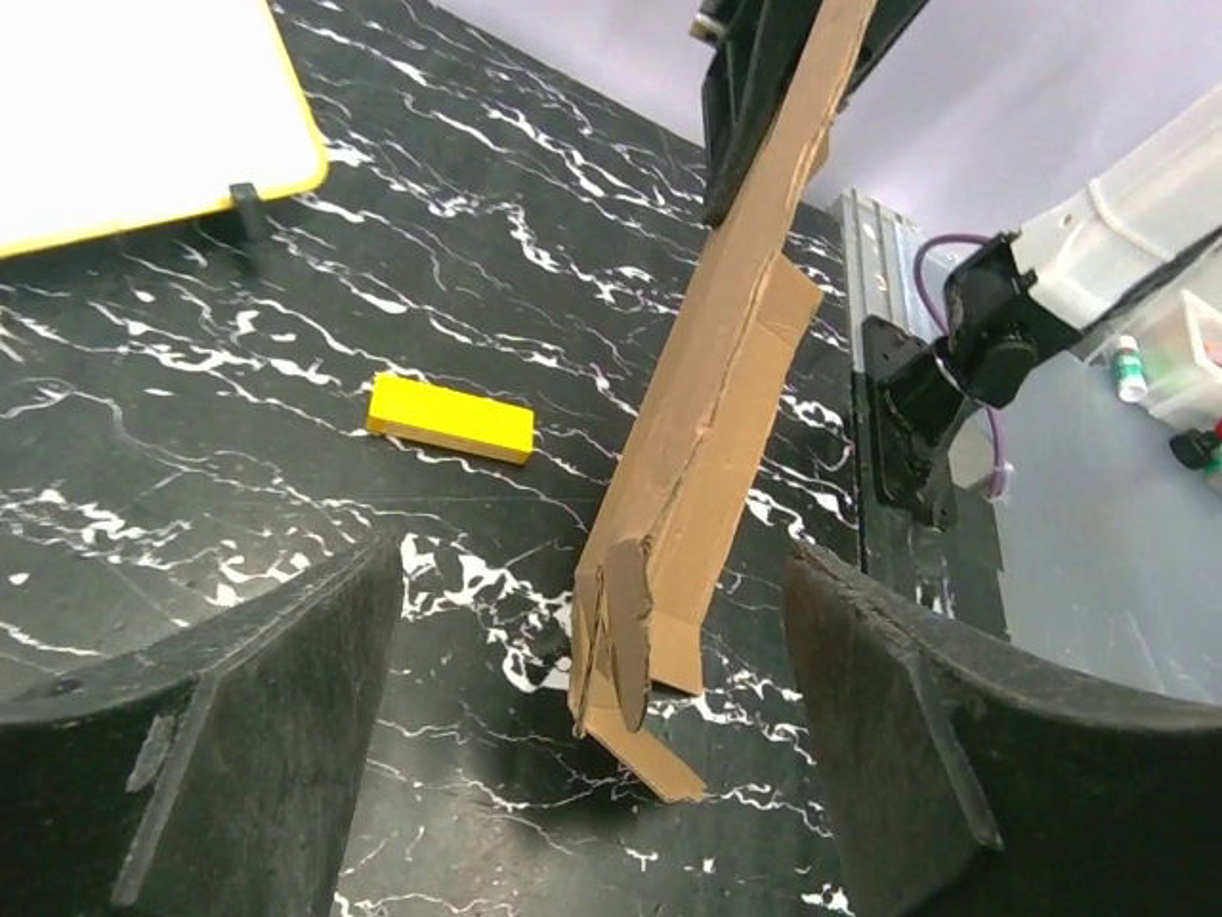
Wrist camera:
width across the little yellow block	31 mm
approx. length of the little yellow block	86 mm
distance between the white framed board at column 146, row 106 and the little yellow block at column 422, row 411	203 mm
